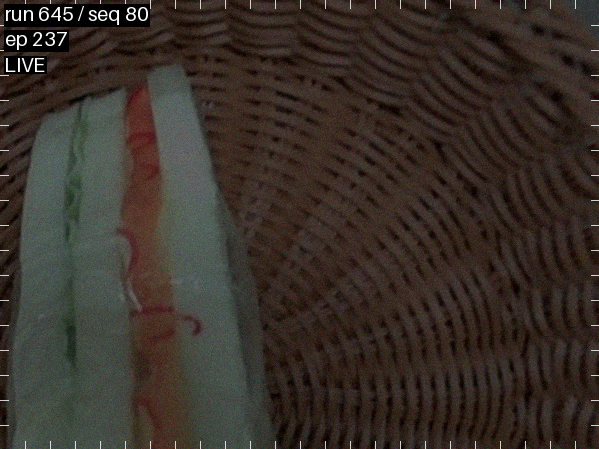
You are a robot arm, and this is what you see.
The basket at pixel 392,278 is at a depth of 24 centimetres.
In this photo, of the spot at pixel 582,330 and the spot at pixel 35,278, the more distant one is the spot at pixel 582,330.
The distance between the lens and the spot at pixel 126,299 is 15 centimetres.
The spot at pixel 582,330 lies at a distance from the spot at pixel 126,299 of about 15 centimetres.
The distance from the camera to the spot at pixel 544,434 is 25 centimetres.
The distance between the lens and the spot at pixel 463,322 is 25 centimetres.
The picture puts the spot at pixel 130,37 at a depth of 22 centimetres.
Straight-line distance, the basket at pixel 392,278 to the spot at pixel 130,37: 11 centimetres.
